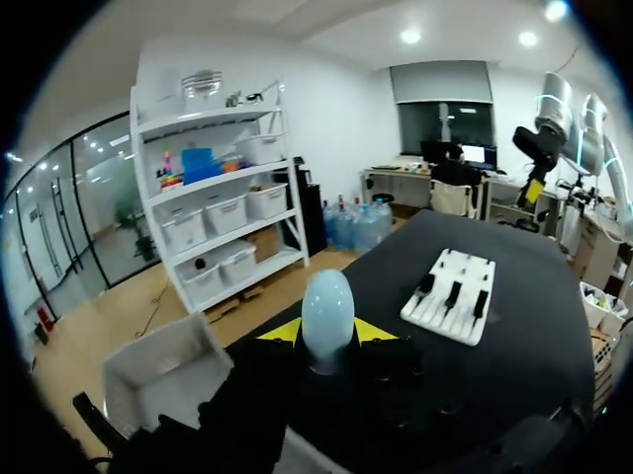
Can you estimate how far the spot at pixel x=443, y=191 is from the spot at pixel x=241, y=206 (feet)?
5.8 ft
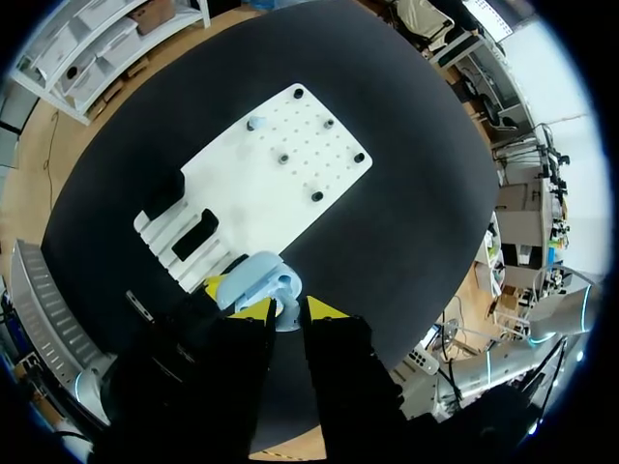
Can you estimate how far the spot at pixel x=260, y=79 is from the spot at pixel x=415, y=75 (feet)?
1.1 ft
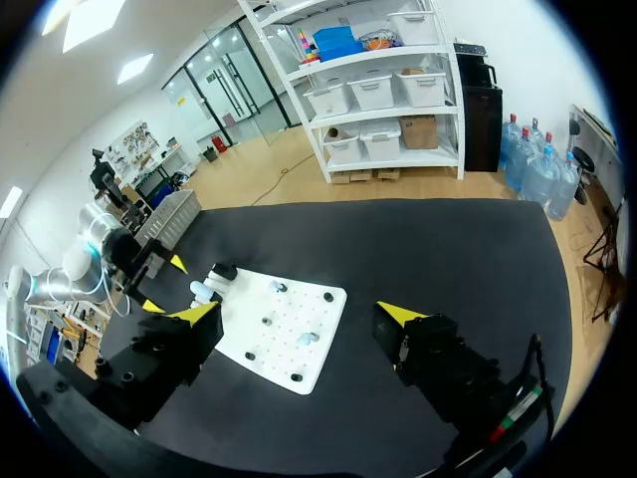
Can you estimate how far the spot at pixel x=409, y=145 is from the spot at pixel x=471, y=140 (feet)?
1.7 ft
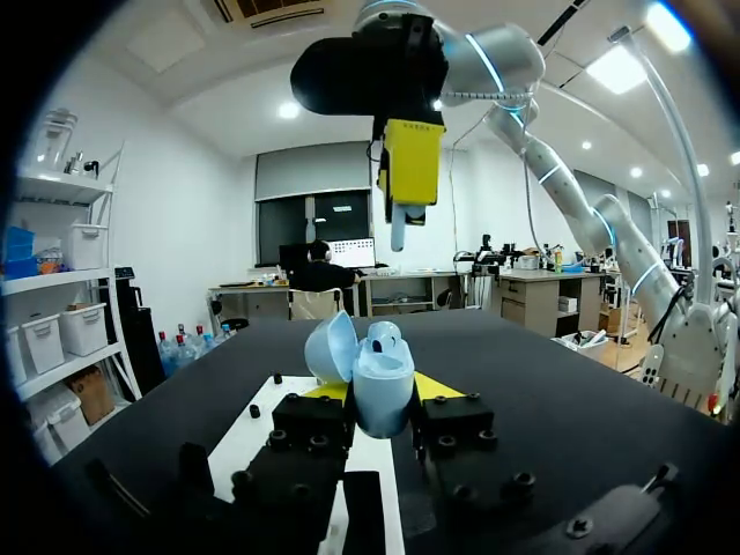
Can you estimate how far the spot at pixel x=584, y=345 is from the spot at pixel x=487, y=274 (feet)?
3.7 ft
